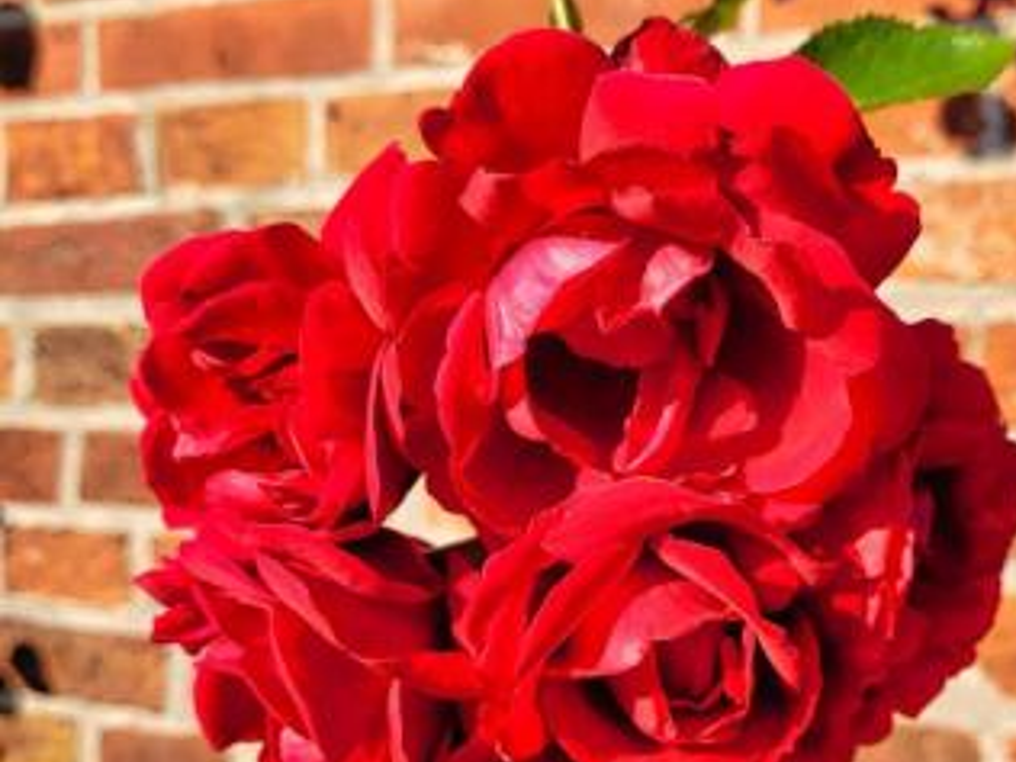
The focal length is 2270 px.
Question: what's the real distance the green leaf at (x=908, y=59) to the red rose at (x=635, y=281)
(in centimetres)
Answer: 10.5

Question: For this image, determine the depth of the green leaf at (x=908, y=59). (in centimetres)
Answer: 44.9

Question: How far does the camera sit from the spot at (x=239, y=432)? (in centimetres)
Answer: 41.9

